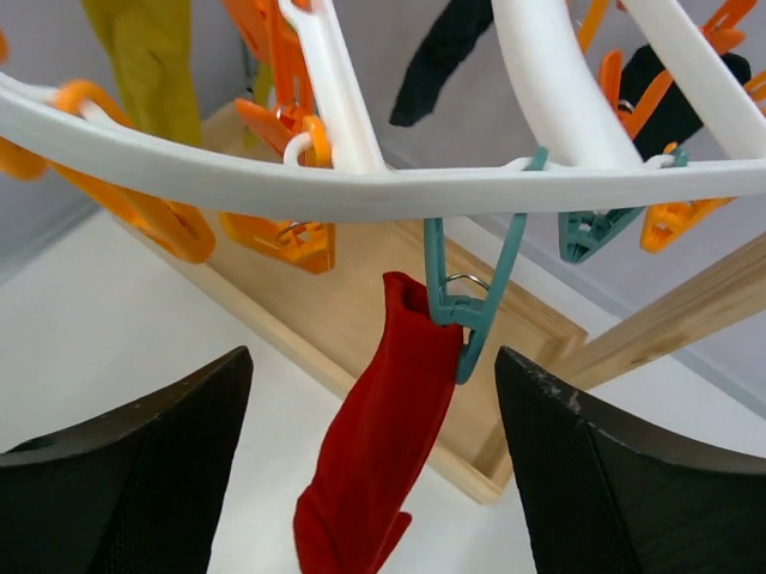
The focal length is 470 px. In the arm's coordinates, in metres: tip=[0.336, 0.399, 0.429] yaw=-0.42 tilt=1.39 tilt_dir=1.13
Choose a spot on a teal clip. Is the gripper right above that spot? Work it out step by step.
Teal clip: pixel (474, 313)
Going straight down, the gripper lands at: (324, 496)
Gap right in the picture ≈ 0.029 m
Gap up in the picture ≈ 0.007 m
Picture right, in the arm's axes = (cos(yaw), sin(yaw)) = (cos(-0.42), sin(-0.42)) = (0.913, -0.408)
Picture up, in the arm's axes = (-sin(yaw), cos(yaw)) = (0.408, 0.913)
Move = gap right × picture right + gap up × picture up = 0.029 × (0.913, -0.408) + 0.007 × (0.408, 0.913) = (0.029, -0.005) m
New position = tip + move = (0.336, 0.399) + (0.029, -0.005) = (0.365, 0.394) m
Length of the move = √(0.029² + (-0.005)²) = 0.029 m
Lined up (within 0.02 m)? 0.029 ≥ 0.02, so no
